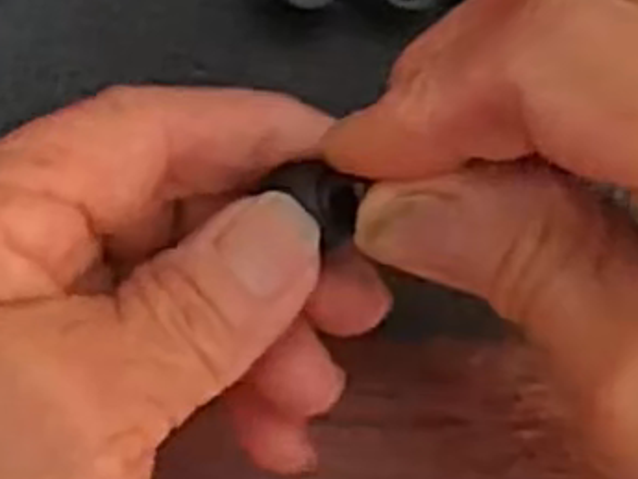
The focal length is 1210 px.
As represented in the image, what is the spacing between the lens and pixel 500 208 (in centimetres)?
18.8

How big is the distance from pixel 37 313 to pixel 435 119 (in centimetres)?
6.4

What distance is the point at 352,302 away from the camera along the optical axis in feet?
0.70

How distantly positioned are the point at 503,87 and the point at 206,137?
0.171 feet

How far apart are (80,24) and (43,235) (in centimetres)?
9.2

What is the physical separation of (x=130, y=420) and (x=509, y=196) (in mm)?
67

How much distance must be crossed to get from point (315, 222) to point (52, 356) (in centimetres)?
5.1

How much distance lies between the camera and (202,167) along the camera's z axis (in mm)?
195

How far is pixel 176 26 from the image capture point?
261 mm

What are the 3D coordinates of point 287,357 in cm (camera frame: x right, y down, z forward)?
(-0.6, 2.0, 20.8)

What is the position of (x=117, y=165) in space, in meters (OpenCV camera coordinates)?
(-0.031, -0.011, 0.183)

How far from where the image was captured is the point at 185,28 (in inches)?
10.29

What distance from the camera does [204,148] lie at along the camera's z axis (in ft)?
0.64

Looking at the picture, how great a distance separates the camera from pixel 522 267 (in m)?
0.19

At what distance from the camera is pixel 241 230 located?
0.20m

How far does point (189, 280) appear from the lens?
0.19 metres

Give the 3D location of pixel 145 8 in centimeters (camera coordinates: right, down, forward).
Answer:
(-3.8, -5.0, 25.8)

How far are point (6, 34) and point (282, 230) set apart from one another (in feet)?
0.29
